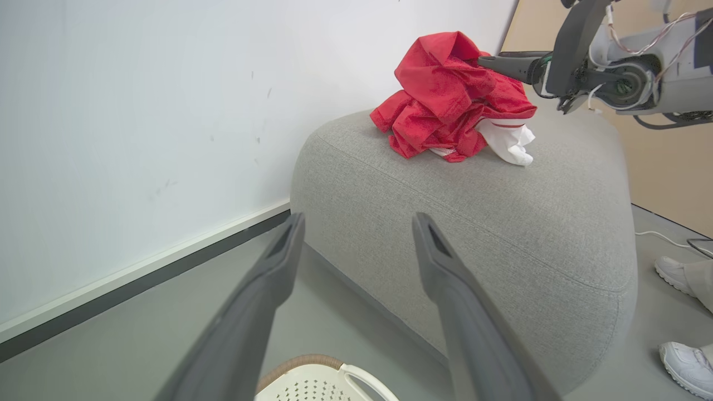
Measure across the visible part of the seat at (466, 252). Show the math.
Actual size ~ 58.6 cm
Edges: (307, 262), (634, 242)
Size in pixels = sqrt((634 - 307)**2 + (262 - 242)**2) = 328 px
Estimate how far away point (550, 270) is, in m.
0.306
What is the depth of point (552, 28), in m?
1.091
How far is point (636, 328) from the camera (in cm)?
63.5
